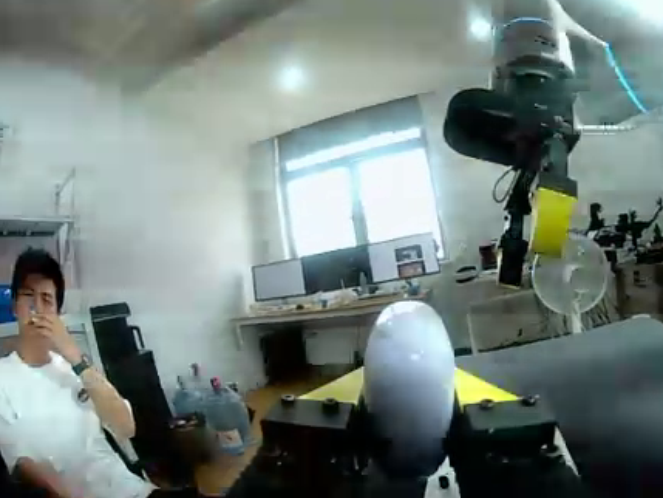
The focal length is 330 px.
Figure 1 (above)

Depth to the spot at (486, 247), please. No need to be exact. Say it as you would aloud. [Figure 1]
eight feet

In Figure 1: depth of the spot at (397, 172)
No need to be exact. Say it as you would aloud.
ten feet

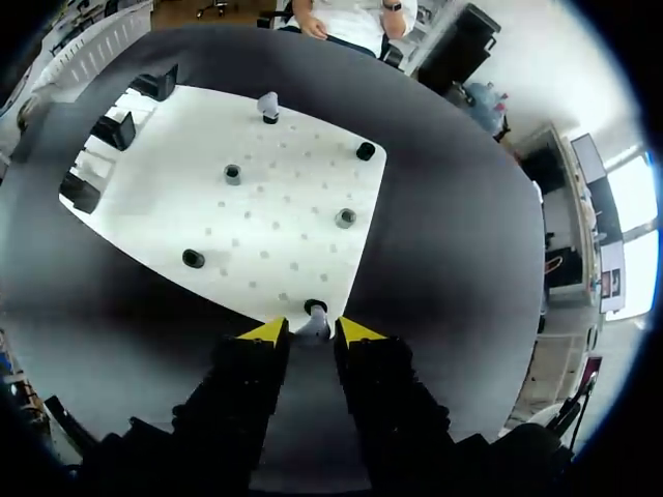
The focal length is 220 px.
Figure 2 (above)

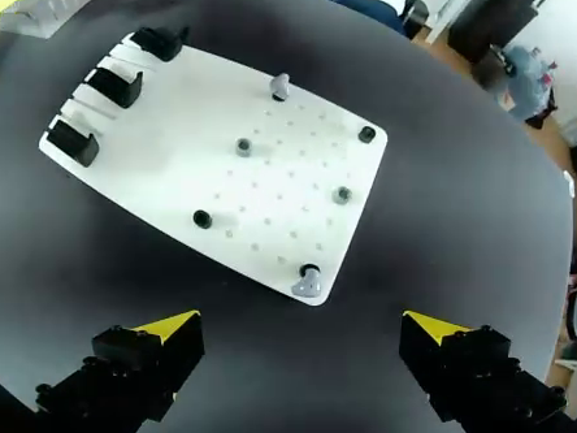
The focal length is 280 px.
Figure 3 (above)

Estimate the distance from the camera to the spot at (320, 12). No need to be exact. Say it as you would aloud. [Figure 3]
one foot

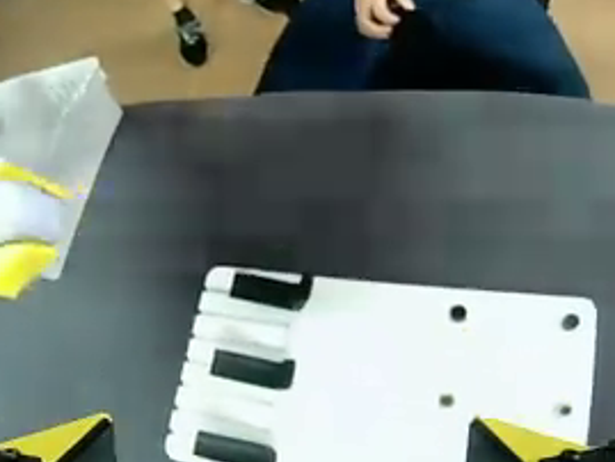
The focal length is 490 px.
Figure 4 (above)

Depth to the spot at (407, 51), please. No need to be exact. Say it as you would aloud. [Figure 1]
seven feet

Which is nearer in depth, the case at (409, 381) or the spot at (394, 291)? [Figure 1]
the case at (409, 381)

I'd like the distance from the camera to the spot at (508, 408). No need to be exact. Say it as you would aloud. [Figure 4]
one foot

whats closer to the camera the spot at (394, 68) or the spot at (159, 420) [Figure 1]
the spot at (159, 420)

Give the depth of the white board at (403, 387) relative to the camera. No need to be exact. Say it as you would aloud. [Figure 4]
one foot

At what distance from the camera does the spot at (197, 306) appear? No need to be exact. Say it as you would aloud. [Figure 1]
eight feet

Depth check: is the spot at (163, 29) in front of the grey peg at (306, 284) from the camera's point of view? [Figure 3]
no

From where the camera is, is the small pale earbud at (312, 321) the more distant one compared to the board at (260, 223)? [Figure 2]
no

